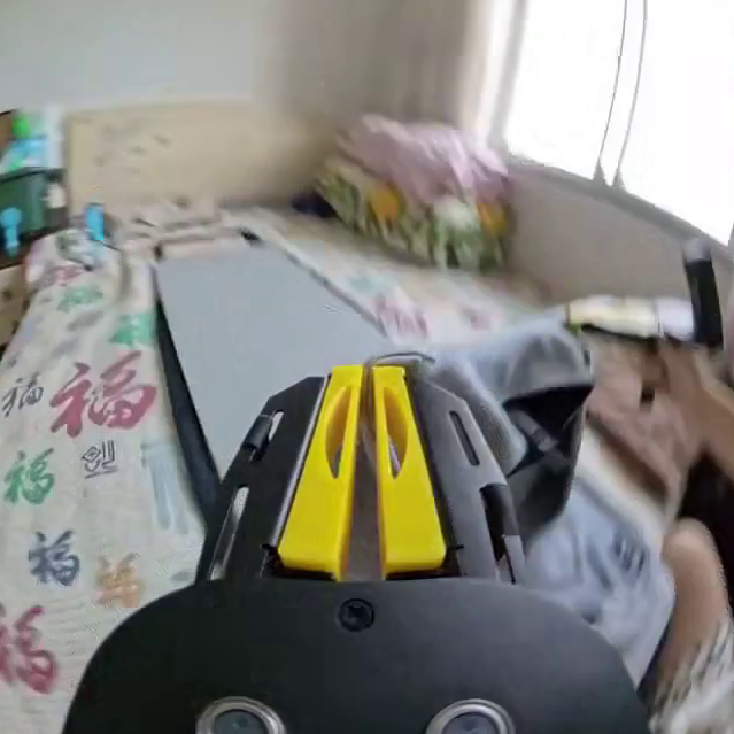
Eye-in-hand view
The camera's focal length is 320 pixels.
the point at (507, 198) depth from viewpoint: 152.1 centimeters.
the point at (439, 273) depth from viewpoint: 141.0 centimeters.
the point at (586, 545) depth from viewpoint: 39.2 centimeters.
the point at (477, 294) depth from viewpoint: 128.8 centimeters.
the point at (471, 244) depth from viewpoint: 142.1 centimeters.
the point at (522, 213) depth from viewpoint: 153.7 centimeters.
